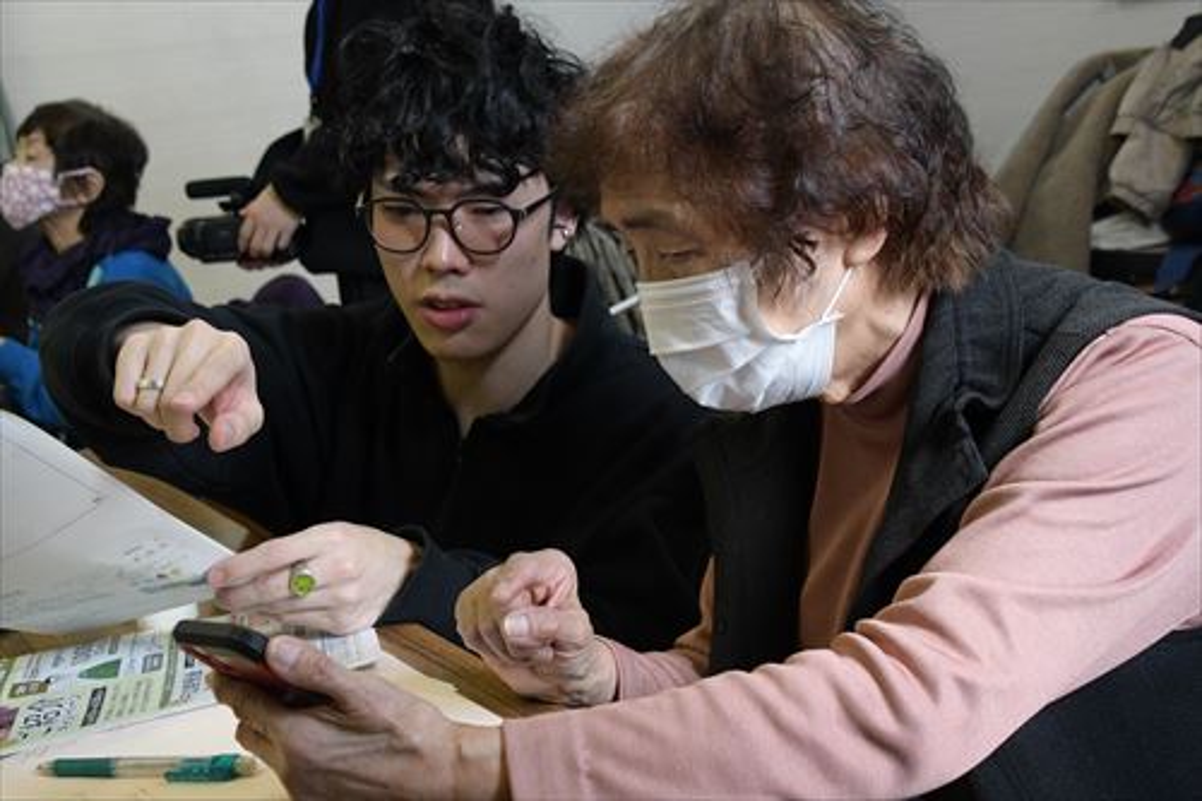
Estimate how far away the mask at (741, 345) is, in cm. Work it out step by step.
Edges: (641, 318), (839, 318)
Physical size: about 12.0 cm
Size in the image = 839 - 641 = 198 px
Focal length: about 1500 px
Distance from the camera = focal length * physical size / size in the image = 1500 * 12.0 / 198 = 90.9 cm
